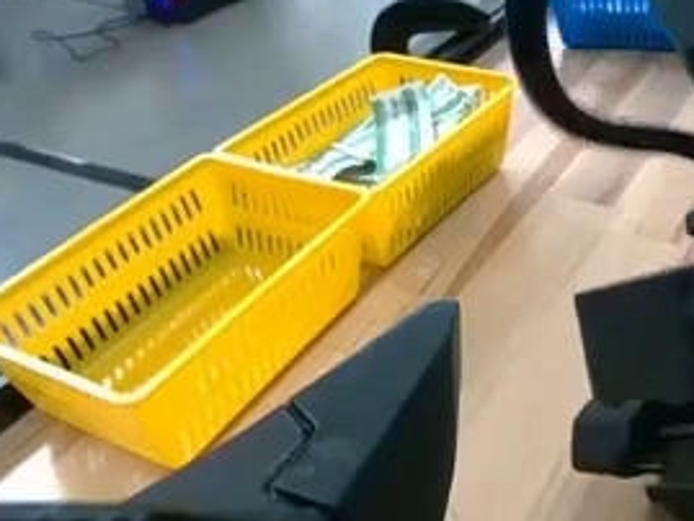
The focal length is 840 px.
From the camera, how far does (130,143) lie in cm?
272.1

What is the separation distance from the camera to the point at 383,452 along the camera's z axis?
0.230 feet

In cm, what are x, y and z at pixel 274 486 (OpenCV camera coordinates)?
(-0.5, 1.7, 6.5)

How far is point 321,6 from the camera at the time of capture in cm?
360.7

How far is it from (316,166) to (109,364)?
5.96 inches

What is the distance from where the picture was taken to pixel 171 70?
10.539 feet

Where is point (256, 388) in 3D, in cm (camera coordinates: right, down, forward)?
(-3.8, 5.6, 39.3)

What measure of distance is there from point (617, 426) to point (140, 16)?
3814 millimetres

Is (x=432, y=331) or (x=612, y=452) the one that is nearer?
(x=432, y=331)

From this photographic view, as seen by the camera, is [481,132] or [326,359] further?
[481,132]

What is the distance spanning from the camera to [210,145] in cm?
263.2

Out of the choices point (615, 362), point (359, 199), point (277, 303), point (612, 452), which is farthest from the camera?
point (359, 199)

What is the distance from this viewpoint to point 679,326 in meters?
0.193

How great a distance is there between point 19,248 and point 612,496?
218.5cm

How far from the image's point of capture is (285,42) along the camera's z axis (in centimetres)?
329.6

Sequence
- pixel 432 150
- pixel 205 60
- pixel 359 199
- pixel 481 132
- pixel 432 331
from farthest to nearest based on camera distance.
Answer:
pixel 205 60 > pixel 481 132 > pixel 432 150 > pixel 359 199 > pixel 432 331

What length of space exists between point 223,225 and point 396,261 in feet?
0.317

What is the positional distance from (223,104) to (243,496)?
288.0cm

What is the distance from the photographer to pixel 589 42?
65.9 cm

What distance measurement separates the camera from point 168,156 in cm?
259.6

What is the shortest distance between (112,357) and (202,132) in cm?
234.0

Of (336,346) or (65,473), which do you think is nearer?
(65,473)

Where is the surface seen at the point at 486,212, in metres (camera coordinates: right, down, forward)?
(0.082, -0.028, 0.489)
